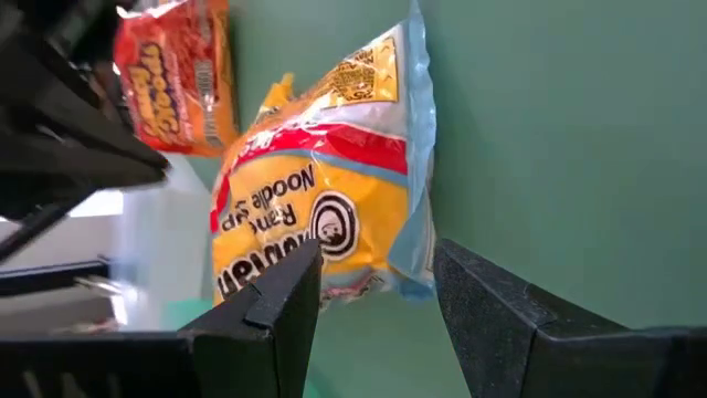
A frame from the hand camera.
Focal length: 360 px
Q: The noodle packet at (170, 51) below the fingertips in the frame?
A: no
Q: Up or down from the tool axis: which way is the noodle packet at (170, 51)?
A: up
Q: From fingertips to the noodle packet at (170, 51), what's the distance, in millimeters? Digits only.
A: 281
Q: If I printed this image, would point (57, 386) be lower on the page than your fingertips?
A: yes
